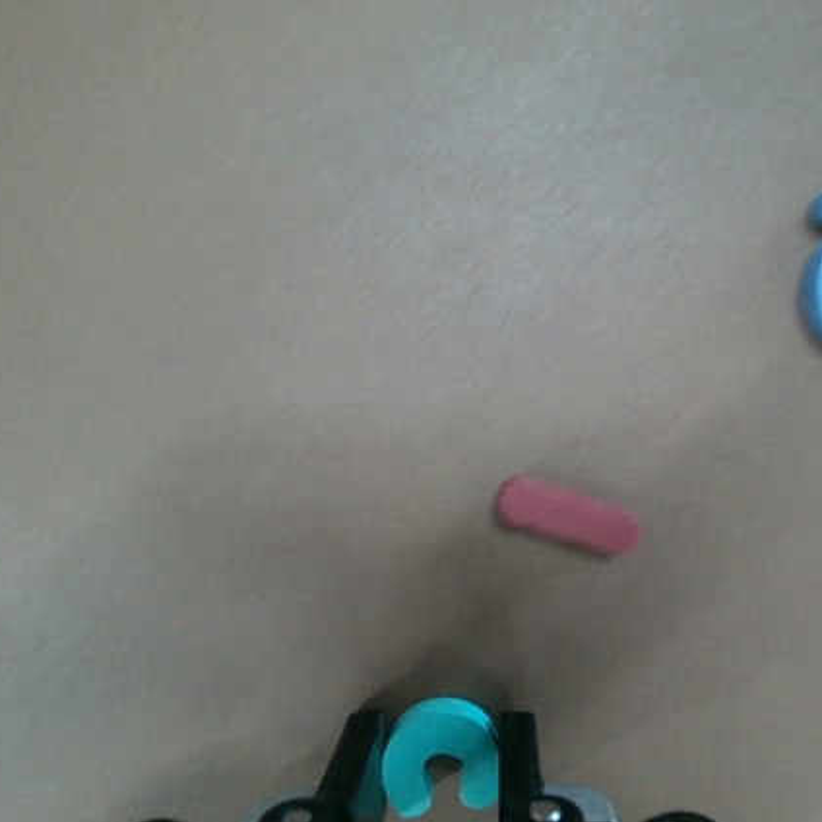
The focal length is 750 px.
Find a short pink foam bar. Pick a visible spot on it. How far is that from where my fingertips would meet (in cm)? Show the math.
Where the fingertips would meet: at (441, 757), depth ≈ 16.4 cm
Short pink foam bar: at (567, 516), depth ≈ 15.0 cm
Forward = object depth − fingertip depth = 15.0 − 16.4 = -1.4 cm
Right of the fingertips ≈ 2.6 cm
Down from the fingertips ≈ -5.4 cm
Straight-line distance = √(forward² + right² + down²) = √((-1.4)² + 2.6² + (-5.4)²) = 6.2 cm
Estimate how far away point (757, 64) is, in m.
0.15
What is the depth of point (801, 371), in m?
0.16
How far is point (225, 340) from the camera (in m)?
0.15
